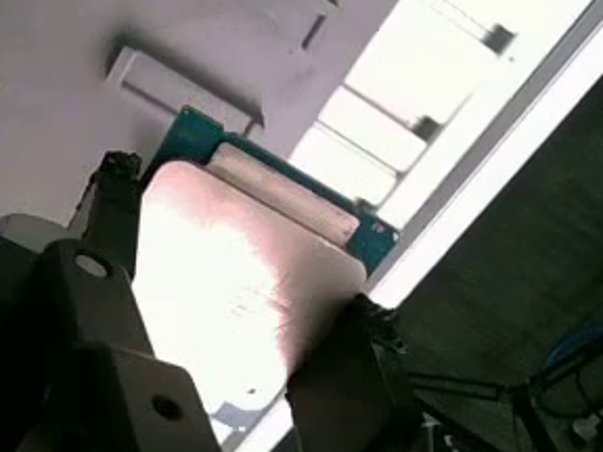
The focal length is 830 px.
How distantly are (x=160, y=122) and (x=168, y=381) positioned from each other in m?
0.23

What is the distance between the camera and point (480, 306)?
4.492 feet

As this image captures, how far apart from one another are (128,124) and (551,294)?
1.16 metres

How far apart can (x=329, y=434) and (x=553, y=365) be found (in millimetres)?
1235

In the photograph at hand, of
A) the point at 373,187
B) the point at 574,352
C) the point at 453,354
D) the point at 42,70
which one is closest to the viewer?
the point at 42,70

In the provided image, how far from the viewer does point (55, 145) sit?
312 mm

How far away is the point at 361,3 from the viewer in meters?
0.30

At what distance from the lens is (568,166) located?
4.178 feet

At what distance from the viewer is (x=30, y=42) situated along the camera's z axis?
296 mm

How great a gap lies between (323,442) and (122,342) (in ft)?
0.18

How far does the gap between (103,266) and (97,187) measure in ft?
0.09

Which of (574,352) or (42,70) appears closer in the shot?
(42,70)

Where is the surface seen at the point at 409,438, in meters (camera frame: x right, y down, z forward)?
(0.016, 0.032, 0.125)

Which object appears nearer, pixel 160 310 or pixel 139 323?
pixel 139 323

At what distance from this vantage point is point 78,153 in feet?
1.03

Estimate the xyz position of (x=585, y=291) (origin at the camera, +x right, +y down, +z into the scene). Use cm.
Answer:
(44.0, 10.8, 137.7)

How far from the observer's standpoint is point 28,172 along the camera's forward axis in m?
0.32

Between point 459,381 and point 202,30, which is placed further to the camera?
point 459,381

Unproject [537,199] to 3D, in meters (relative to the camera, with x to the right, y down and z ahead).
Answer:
(0.339, -0.034, 1.293)

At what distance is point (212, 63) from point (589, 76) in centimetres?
13.9

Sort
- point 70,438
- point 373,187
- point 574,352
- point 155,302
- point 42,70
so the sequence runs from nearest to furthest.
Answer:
point 70,438
point 155,302
point 42,70
point 373,187
point 574,352

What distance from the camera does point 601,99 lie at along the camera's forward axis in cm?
123.2

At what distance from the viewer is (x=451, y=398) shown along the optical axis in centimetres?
134.9
